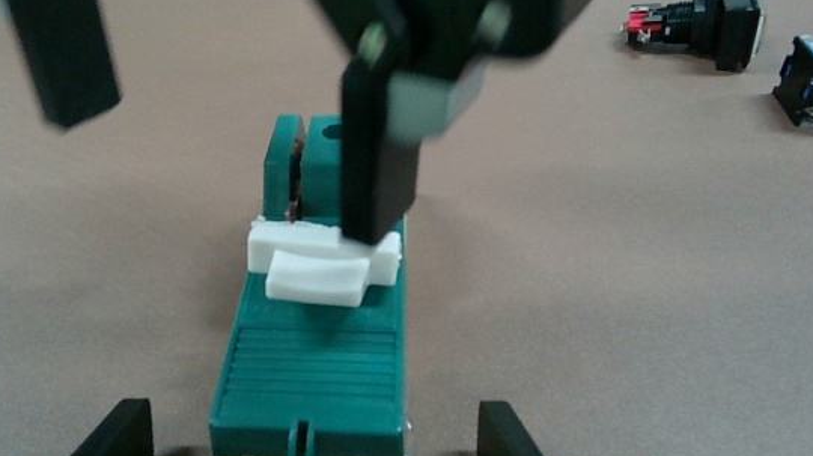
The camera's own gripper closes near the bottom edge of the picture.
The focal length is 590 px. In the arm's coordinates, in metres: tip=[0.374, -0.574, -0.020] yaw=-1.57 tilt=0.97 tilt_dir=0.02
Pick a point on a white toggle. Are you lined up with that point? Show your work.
White toggle: at (322, 267)
Going straight down, the gripper lands at: (315, 436)
Gap right in the picture ≈ 0.005 m
Gap up in the picture ≈ 0.014 m
Picture right, in the arm's axes = (cos(yaw), sin(yaw)) = (cos(-1.57), sin(-1.57)) = (0.001, -1.000)
Picture up, in the arm's axes = (-sin(yaw), cos(yaw)) = (1.000, 0.001)
Move = gap right × picture right + gap up × picture up = 0.005 × (0.001, -1.000) + 0.014 × (1.000, 0.001) = (0.014, -0.005) m
New position = tip + move = (0.374, -0.574) + (0.014, -0.005) = (0.388, -0.579) m
Length of the move = √(0.014² + (-0.005)²) = 0.015 m
Lined up (within 0.02 m)? 0.015 < 0.02, so yes
